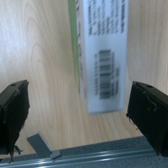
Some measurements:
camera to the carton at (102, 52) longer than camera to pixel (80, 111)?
no

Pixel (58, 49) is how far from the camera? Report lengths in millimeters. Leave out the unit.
189

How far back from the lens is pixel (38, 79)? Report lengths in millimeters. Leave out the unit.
199

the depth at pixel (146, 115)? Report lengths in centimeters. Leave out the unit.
8.8

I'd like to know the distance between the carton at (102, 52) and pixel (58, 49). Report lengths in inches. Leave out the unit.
3.8

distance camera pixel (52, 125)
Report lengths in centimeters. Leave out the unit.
22.8

